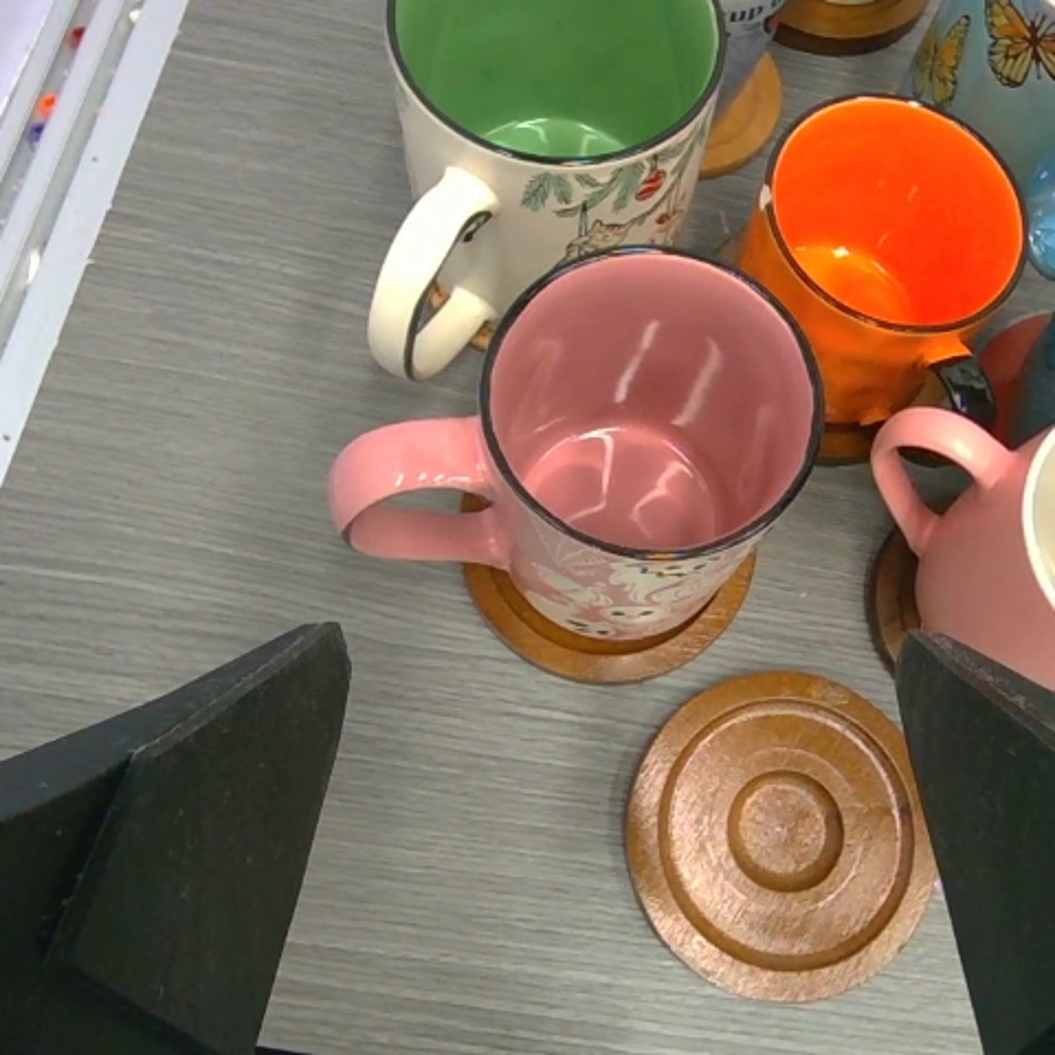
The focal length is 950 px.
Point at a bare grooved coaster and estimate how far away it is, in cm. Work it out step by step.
Position in the image: (776, 836)
Endpoints: (736, 680), (814, 998)
Size in the image = sqrt((814 - 736)^2 + (998 - 680)^2) = 327 px
Physical size ≈ 10.7 cm
Distance = focal length * physical size / size in the image = 950 * 10.7 / 327 = 31.1 cm
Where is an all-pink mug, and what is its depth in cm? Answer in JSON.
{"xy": [634, 451], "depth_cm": 34.1}
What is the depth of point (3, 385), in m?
0.360
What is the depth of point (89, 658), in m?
0.325
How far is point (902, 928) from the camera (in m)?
0.321
